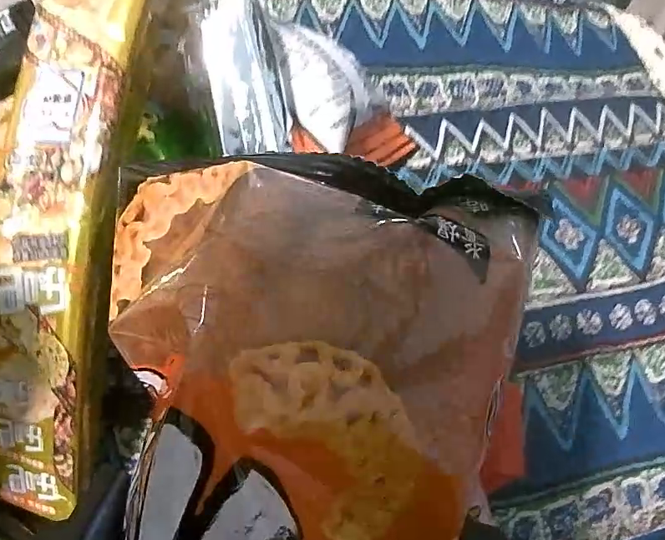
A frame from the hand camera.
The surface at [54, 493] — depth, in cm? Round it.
Close to 14 centimetres.

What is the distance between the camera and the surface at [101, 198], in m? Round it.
Around 0.13 metres.

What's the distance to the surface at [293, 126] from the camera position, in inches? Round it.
7 inches or so.

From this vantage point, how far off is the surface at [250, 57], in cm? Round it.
It's about 16 centimetres away.

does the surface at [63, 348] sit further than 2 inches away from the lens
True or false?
true

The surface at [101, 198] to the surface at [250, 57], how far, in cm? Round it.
~7 centimetres

